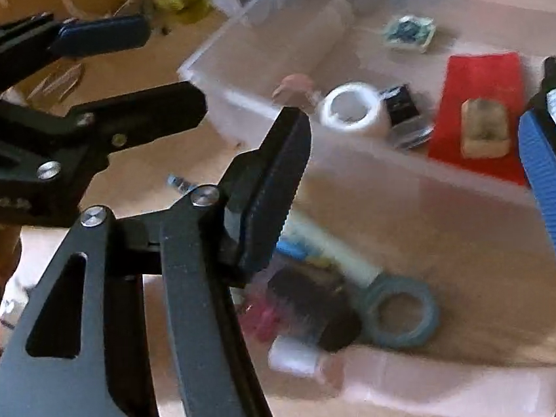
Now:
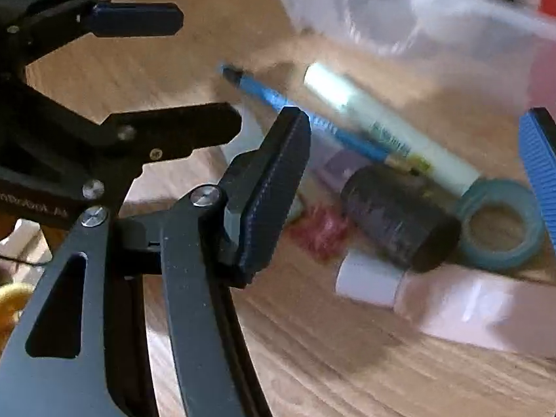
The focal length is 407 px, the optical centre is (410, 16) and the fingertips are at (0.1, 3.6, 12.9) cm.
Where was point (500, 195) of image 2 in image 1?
[400, 287]
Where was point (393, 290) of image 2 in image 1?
[313, 365]
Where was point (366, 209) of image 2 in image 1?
[284, 303]
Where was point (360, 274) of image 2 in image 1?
[287, 352]
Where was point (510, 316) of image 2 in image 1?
[413, 385]
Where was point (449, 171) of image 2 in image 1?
[356, 268]
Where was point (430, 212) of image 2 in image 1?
[341, 302]
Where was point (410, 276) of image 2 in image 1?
[325, 354]
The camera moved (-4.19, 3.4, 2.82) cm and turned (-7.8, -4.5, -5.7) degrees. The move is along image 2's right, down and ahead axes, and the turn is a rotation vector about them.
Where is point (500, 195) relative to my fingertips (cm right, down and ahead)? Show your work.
Same point in image 1: (400, 287)
Lens distortion: too large to triangulate
Depth ≈ 15.6 cm
Right of the camera ≈ 3.8 cm
Down from the camera ≈ 7.5 cm
Offset = (right, down, depth) - fingertips = (3.8, 7.5, 15.6) - (0.1, 3.6, 12.9) = (3.7, 3.9, 2.7) cm
Between the fingers? no
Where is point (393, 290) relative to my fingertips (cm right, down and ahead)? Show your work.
Same point in image 1: (313, 365)
Lens distortion: too large to triangulate
Depth ≈ 12.7 cm
Right of the camera ≈ -0.6 cm
Down from the camera ≈ 10.2 cm
Offset = (right, down, depth) - fingertips = (-0.6, 10.2, 12.7) - (0.1, 3.6, 12.9) = (-0.7, 6.6, -0.2) cm
Between the fingers? no
